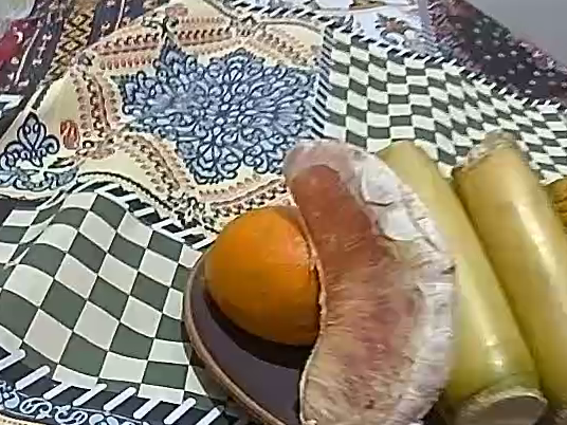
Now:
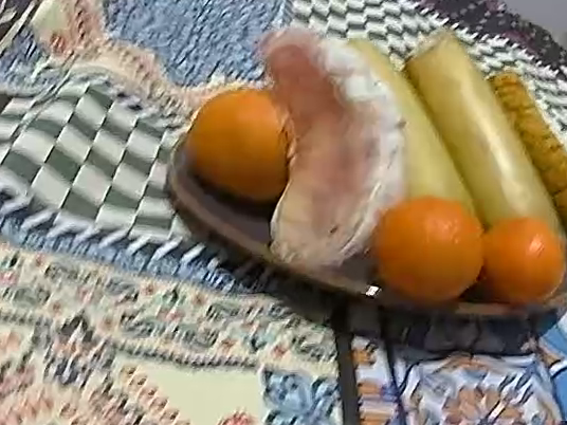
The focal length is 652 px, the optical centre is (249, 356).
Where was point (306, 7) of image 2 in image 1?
[343, 78]
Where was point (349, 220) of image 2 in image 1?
[388, 393]
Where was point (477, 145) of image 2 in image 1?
[537, 281]
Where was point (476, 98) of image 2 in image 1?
[535, 220]
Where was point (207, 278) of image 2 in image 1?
out of view
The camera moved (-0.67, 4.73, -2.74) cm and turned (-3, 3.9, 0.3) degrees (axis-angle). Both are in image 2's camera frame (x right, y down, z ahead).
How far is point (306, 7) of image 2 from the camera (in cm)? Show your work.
Match in image 1: (343, 78)
Lens distortion: too large to triangulate
Depth: about 42.2 cm
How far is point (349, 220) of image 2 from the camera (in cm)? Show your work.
Match in image 1: (388, 393)
Lens distortion: small
With the camera's turn undone = (388, 393) rotated by (3, -3.9, -0.3) degrees = (342, 358)
Disparity in y = 358 - 220 = 138 px
Pixels from centre = 358 - 356 = 2 px
Depth = (focal length * move down - pixels from centre * move ahead) / disparity = (652 * 4.73 - 2 * (-2.74)) / 138 = (3083.96 - (-5.48)) / 138 = 3089.44 / 138 = 22.4 cm
